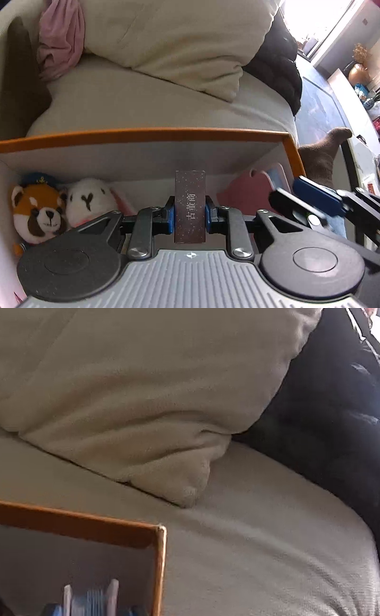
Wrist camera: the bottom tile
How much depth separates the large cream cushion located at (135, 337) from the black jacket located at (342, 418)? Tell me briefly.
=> Roughly 8.0 cm.
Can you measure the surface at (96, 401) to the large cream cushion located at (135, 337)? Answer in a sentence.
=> It's about 7.6 cm.
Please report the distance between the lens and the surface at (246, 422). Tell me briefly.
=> About 41.0 cm from the camera.
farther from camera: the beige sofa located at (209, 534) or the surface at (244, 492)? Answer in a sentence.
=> The surface at (244, 492) is further away.
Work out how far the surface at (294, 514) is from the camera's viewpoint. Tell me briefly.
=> 39.6 cm, roughly.
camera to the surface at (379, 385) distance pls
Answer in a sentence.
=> I'd say 49.4 cm.
